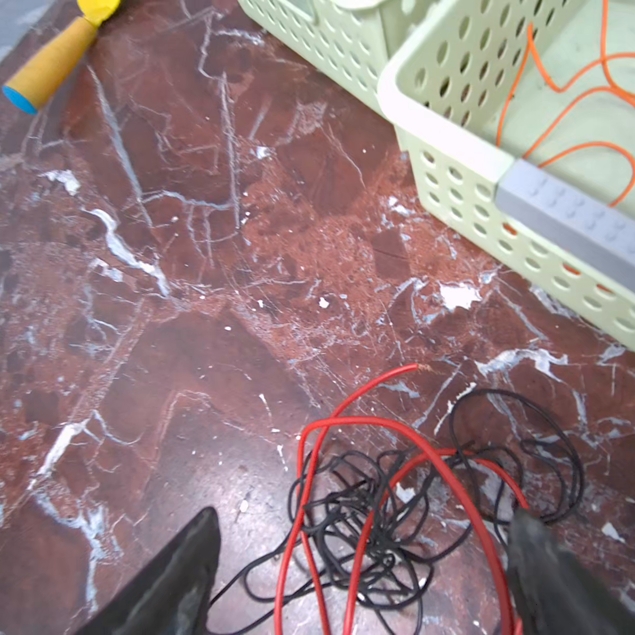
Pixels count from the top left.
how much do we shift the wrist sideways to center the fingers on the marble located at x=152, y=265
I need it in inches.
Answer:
5.8 to the left
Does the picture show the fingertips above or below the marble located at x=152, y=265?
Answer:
below
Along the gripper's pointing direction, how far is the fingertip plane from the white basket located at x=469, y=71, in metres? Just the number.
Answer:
0.146
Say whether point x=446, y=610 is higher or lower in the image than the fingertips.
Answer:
lower
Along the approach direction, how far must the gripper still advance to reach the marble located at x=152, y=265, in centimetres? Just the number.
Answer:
18.7
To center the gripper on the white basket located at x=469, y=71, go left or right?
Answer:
right
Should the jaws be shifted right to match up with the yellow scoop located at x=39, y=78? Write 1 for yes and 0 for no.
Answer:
0
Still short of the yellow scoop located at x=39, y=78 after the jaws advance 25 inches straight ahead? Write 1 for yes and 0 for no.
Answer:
0
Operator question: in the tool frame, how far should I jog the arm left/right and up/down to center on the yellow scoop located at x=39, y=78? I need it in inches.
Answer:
10.9 to the left and 4.9 up
